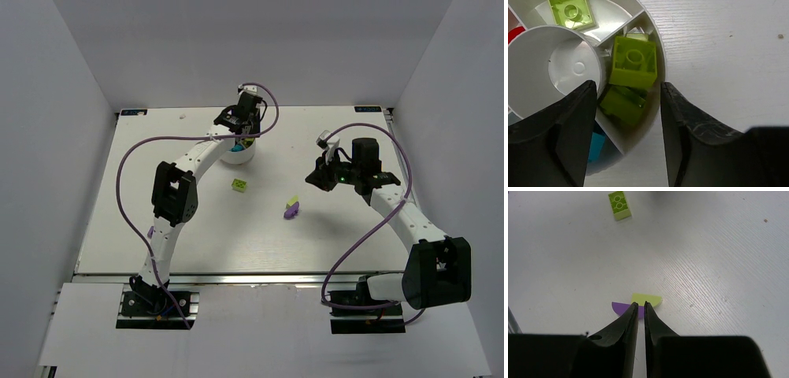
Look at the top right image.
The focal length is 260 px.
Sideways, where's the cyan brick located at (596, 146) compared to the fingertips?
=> Left 2.3 cm.
